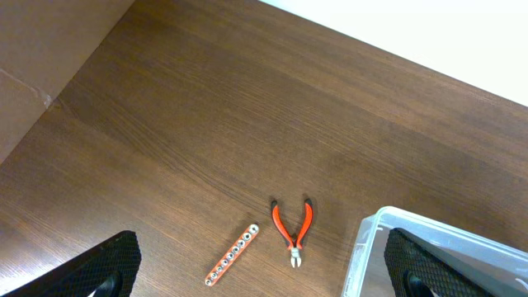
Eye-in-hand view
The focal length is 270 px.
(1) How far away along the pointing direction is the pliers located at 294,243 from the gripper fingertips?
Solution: 10 in
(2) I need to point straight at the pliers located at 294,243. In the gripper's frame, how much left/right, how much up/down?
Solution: 2 in to the right; 10 in down
